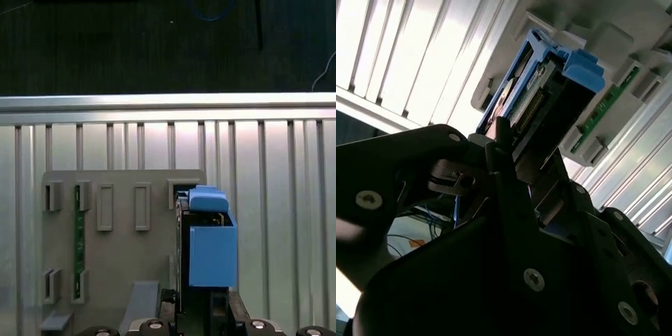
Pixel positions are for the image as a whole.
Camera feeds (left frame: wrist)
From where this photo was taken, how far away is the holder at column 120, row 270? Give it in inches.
I'd estimate 15.2 inches.

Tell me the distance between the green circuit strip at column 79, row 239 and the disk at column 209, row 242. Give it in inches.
~11.3 inches

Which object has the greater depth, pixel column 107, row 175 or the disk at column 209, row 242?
Probably pixel column 107, row 175.

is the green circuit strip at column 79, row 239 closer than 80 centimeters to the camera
Yes.

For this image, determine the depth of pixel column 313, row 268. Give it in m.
Around 0.393 meters.

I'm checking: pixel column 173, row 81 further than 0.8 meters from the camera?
Yes.

